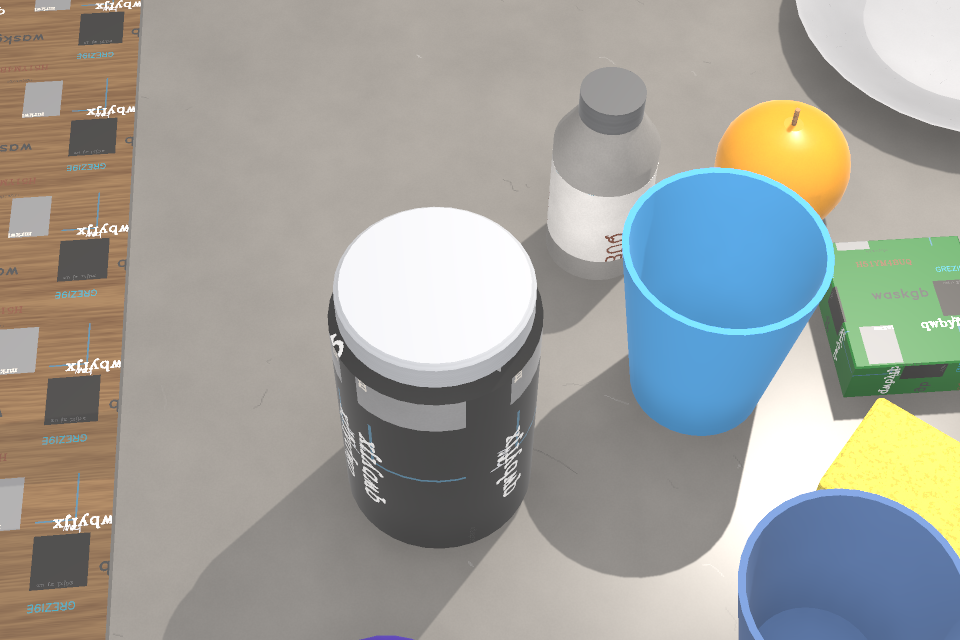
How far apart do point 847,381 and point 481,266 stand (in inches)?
8.73

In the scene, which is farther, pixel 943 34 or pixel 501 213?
pixel 943 34

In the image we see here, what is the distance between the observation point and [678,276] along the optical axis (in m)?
0.667

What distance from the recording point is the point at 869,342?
664 millimetres

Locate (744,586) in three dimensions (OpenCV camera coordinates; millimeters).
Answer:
(99, 100, 534)

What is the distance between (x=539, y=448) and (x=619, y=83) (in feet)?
0.560

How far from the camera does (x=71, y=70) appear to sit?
5.350 ft

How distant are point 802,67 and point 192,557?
43.2 centimetres

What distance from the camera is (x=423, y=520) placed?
60.2cm

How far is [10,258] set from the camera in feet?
4.840

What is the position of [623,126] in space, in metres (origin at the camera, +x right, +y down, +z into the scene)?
(0.064, -0.087, 0.639)

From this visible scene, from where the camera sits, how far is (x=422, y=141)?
768 mm

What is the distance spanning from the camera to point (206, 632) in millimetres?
606

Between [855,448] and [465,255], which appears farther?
[855,448]

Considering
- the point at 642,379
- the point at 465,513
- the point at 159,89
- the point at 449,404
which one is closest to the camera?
the point at 449,404

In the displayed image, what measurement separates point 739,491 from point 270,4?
1.304 ft

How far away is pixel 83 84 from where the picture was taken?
5.310 ft

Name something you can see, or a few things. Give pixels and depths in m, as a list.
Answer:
- cup (721, 278): 0.668 m
- bottle (599, 173): 0.653 m
